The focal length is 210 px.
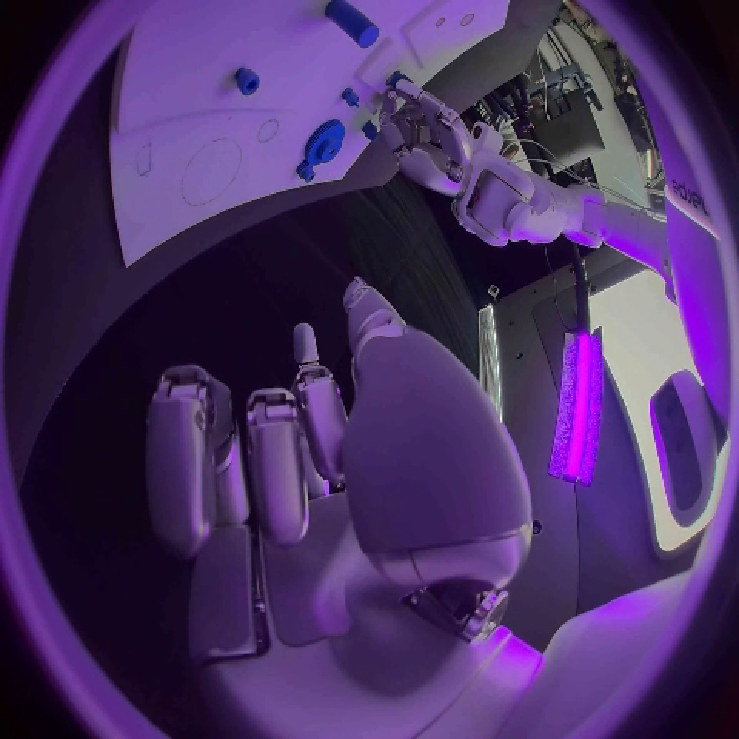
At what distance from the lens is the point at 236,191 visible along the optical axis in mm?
178

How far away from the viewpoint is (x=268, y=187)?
219 millimetres

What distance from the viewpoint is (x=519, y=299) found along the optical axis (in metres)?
2.136

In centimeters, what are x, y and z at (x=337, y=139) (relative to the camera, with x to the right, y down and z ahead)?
(-3.4, -24.2, 20.8)

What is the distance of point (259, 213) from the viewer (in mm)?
271

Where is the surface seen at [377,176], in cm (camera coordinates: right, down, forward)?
(4.4, -47.1, 52.9)

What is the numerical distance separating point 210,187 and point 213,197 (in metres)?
0.017

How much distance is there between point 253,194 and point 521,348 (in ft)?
7.555

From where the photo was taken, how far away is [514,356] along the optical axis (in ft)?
5.730

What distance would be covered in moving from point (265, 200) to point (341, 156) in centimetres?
14.5

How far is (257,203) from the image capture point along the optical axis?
247mm

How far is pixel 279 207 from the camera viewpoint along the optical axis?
0.304 meters

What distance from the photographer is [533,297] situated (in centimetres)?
194.0

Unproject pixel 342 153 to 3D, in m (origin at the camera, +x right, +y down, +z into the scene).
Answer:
(-0.036, -0.293, 0.279)

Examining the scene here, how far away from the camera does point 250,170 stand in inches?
6.56
